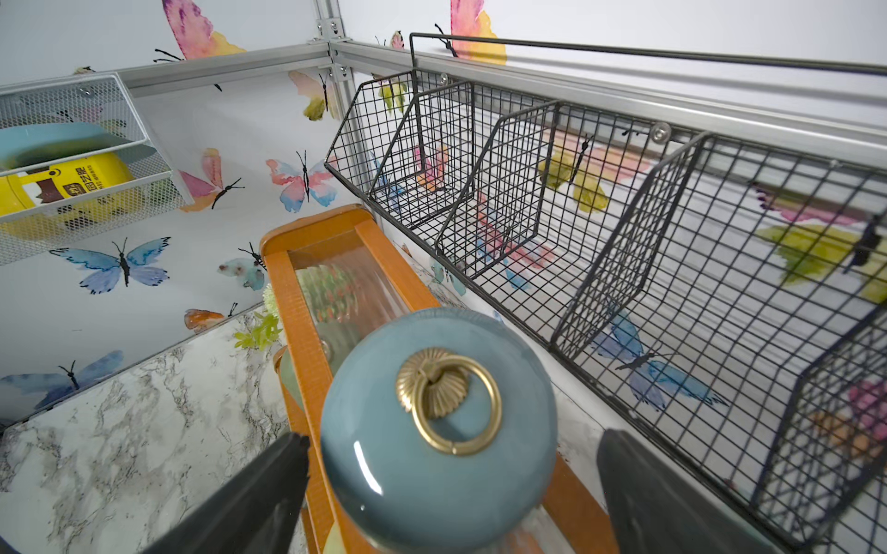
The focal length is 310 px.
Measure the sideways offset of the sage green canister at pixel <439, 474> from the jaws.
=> Left 0.3 inches.
